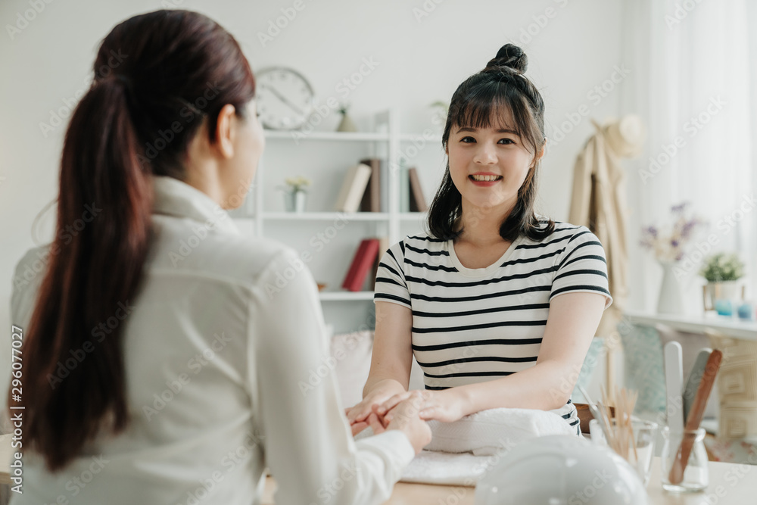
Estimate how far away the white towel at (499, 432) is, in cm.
99.0
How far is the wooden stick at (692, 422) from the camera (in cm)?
87.3
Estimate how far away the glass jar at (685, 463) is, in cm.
90.5
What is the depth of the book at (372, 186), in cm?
362.1
